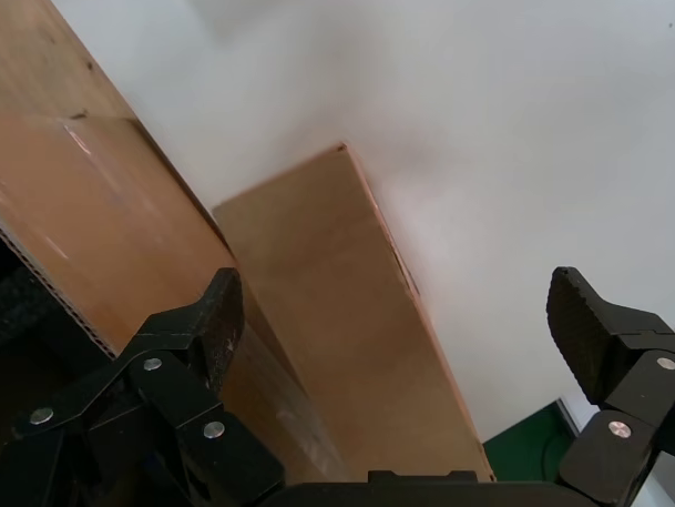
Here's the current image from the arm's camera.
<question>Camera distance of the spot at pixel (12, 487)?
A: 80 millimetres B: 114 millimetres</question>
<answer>A: 80 millimetres</answer>
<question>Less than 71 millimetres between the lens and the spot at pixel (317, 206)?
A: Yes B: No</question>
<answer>B: No</answer>
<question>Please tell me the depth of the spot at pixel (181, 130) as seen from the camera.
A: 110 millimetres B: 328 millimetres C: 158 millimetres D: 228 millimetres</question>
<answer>B: 328 millimetres</answer>
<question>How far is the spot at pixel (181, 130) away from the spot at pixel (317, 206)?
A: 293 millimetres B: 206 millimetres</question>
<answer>B: 206 millimetres</answer>
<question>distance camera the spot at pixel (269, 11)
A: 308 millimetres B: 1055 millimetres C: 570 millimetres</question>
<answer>A: 308 millimetres</answer>
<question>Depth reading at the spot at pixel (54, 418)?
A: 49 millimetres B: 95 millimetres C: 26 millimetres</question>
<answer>B: 95 millimetres</answer>
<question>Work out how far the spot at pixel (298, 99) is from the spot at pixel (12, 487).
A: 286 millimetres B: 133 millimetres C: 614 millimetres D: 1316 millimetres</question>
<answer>A: 286 millimetres</answer>
